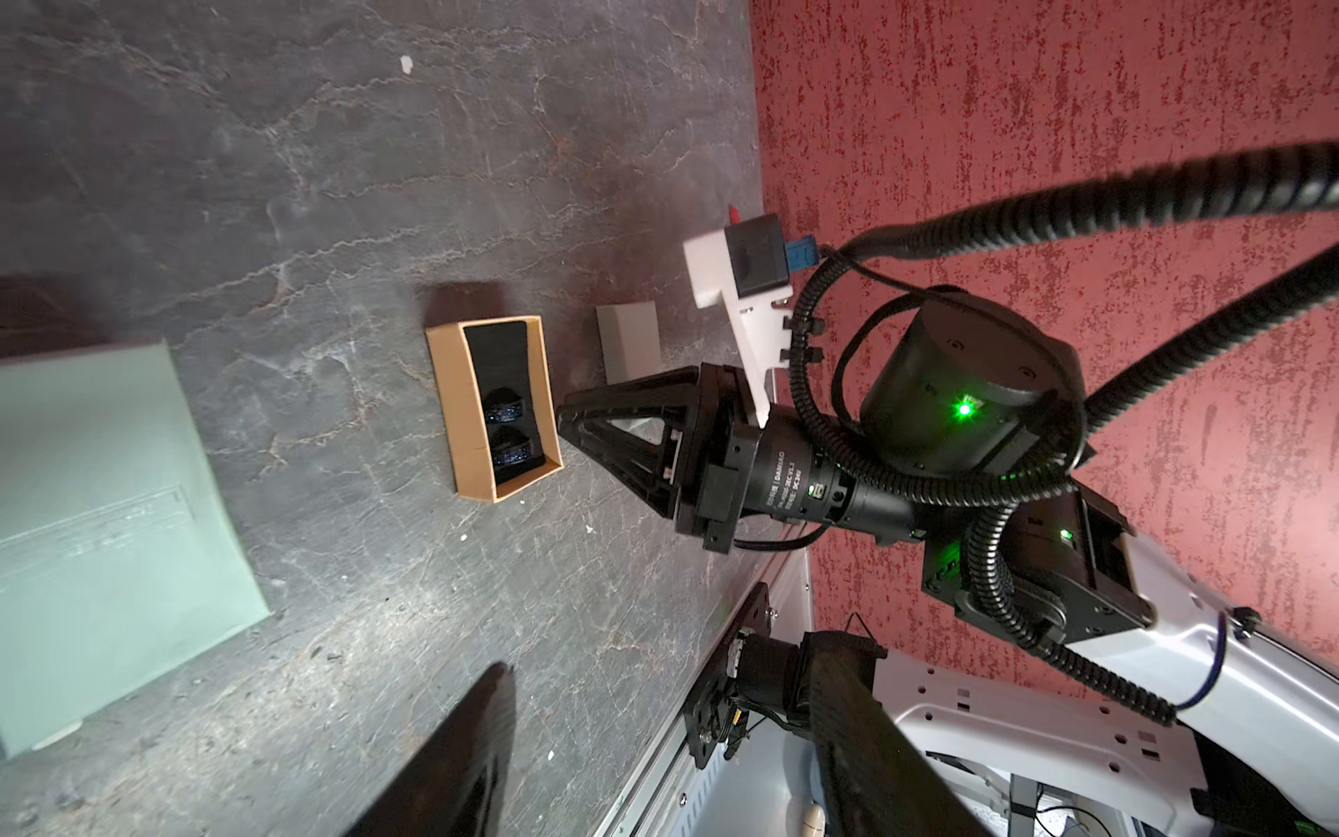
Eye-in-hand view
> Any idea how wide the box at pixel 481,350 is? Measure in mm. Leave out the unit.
52
